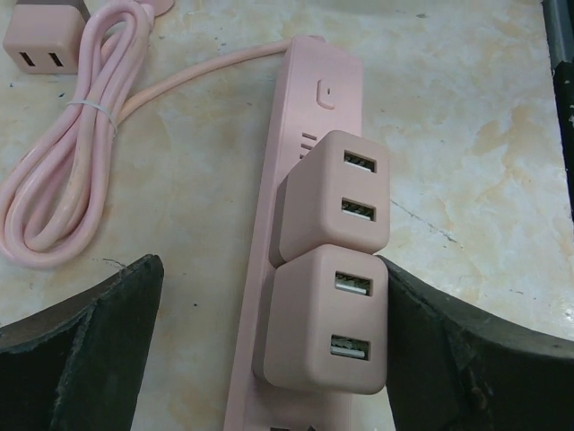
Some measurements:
(1) Guess how far the spot at pixel (x=430, y=49) is from the lens.
A: 400 millimeters
B: 266 millimeters
C: 176 millimeters
Solution: B
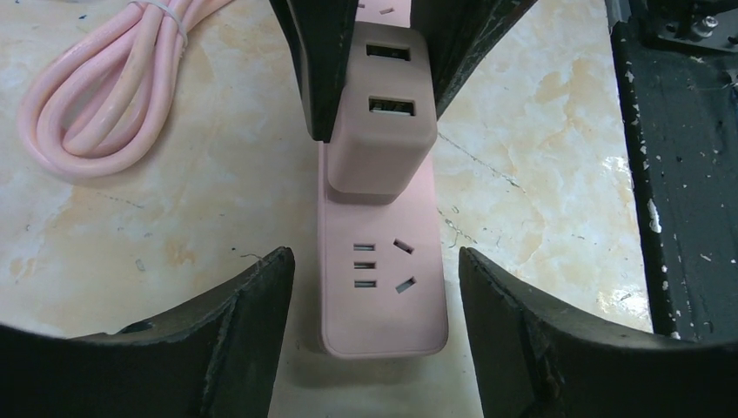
(2) Guess how far the spot at pixel (x=263, y=338) is from the lens.
A: 109 millimeters
B: 75 millimeters
Solution: A
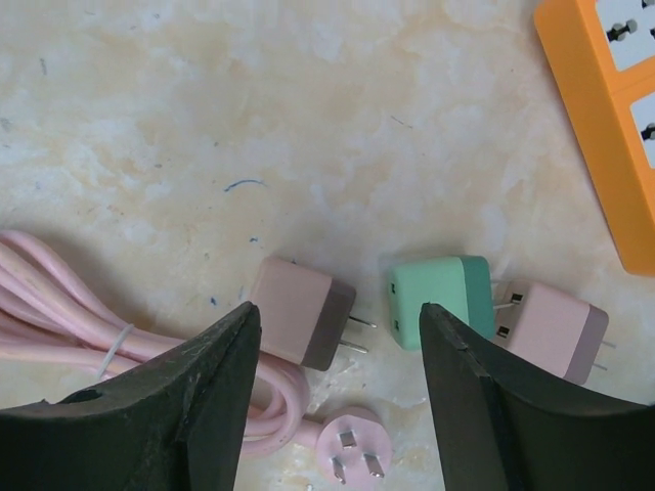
(3) Guess how far the spot at pixel (x=640, y=368) is from the lens.
A: 242 millimeters
B: 368 millimeters
Solution: A
